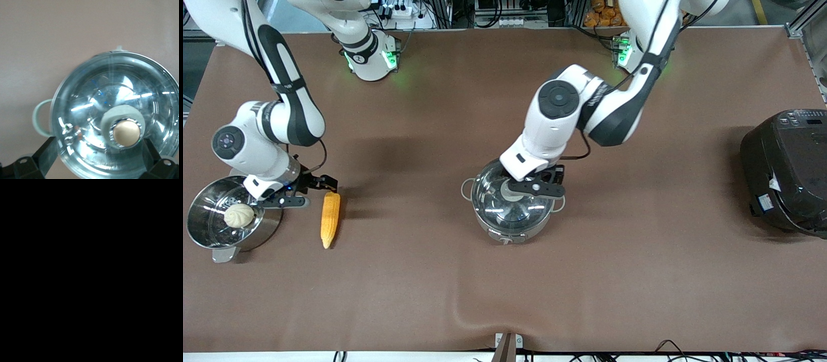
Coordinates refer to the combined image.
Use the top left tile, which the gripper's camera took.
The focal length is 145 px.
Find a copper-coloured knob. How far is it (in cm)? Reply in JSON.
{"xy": [126, 132], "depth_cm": 19.3}
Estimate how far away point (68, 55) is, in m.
0.369
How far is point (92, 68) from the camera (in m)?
0.251
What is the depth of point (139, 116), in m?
0.216
